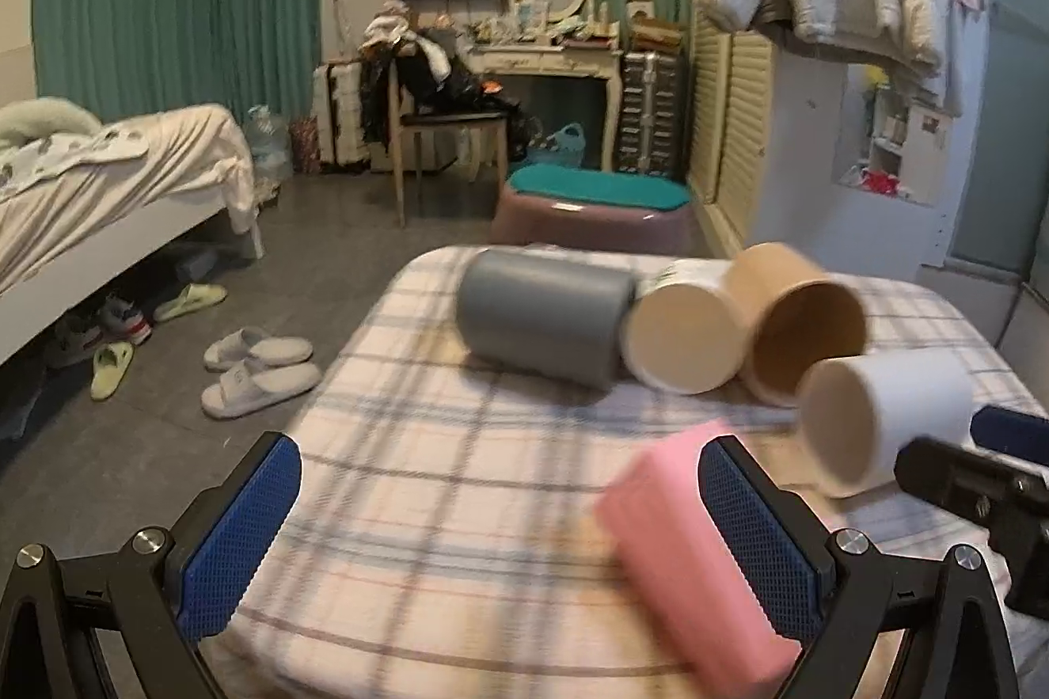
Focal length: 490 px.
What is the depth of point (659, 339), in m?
0.276
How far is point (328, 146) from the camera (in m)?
2.669
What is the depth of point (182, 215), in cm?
126.8
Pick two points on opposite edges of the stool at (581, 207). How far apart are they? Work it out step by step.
Real span ~ 32.6 cm
Edges: (499, 202), (692, 215)
Span in pixels = sqrt((692 - 499)**2 + (215 - 202)**2) = 193 px
